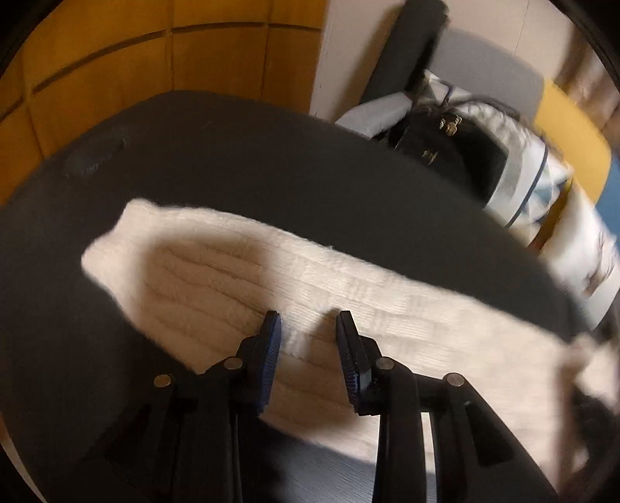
In camera coordinates, the point at (269, 178) has a depth of 0.200m.
As far as I can tell, the point at (344, 285) is 0.152m from the camera.
Of the two, the point at (384, 139) and the point at (173, 162), the one nearest the camera is the point at (173, 162).
The estimated depth of the point at (429, 102) from the camera is 0.446m.
Measured from the camera, the point at (151, 140) is 0.234m away.
